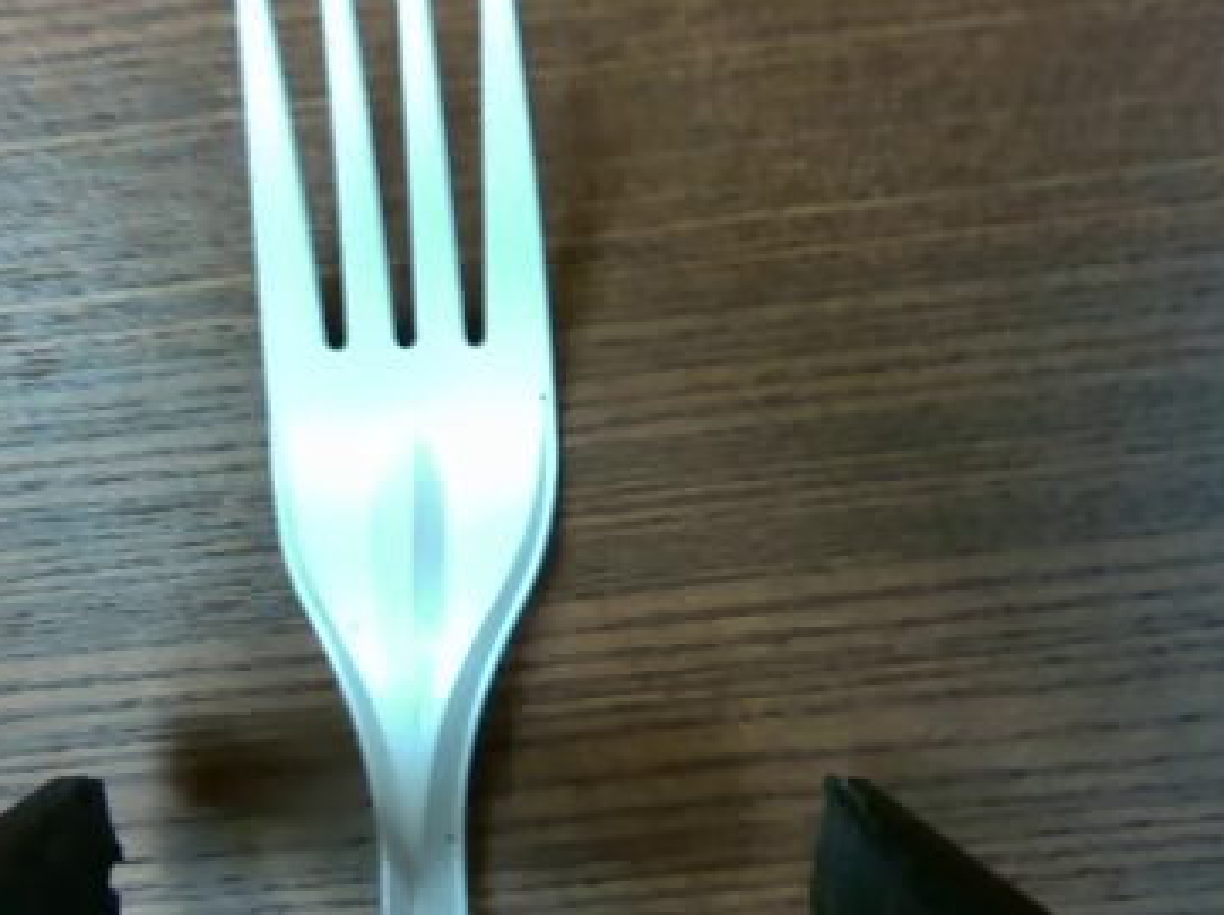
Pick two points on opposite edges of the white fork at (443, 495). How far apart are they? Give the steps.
Actual size ≈ 2.7 cm
Edge pixels: (275, 509), (555, 487)
Size in pixels = √((555 - 275)² + (509 - 487)²) = 281 px
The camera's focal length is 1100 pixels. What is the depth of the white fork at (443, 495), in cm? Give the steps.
Depth = focal length × actual size / size in pixels = 1100 × 2.7 / 281 = 10.6 cm
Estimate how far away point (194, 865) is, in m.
0.111
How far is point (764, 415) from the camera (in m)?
0.106
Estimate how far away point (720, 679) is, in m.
0.108
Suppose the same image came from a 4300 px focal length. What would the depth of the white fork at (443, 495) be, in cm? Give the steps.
Depth = focal length × actual size / size in pixels = 4300 × 2.7 / 281 = 41.3 cm
